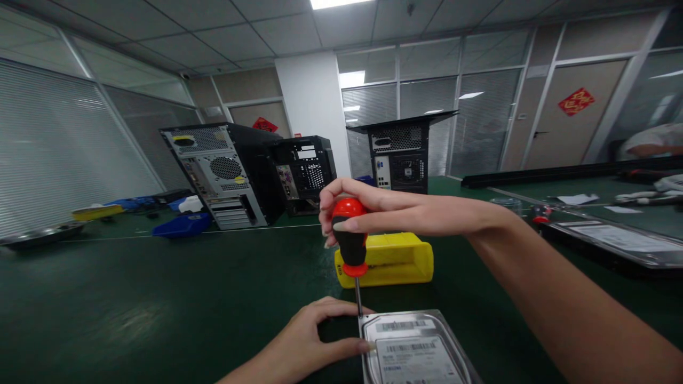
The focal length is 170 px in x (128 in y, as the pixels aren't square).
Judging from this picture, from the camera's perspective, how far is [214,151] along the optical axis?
0.469 metres

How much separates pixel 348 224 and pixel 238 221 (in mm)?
578

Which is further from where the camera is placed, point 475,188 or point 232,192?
point 475,188

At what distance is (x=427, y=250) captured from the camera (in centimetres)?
25.2

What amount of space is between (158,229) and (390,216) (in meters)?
0.817

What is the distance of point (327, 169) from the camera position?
0.558 meters

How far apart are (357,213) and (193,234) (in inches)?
27.05

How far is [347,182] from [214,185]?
55.1cm

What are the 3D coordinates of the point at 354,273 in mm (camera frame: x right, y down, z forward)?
(10, 109, 165)

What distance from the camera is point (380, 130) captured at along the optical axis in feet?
1.596

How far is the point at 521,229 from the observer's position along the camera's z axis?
0.110m

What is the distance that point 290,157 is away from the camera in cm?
75.0

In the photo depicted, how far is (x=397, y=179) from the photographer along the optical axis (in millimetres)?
536

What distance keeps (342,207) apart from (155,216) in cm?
124.7

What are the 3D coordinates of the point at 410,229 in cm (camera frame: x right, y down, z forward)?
(4.0, 3.1, 10.2)

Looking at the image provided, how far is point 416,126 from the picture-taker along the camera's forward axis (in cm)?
45.8

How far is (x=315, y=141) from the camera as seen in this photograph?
19.70 inches

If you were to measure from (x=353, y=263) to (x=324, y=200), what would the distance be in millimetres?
87

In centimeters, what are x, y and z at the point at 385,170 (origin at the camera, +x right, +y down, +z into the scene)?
(12.9, -9.0, 53.7)
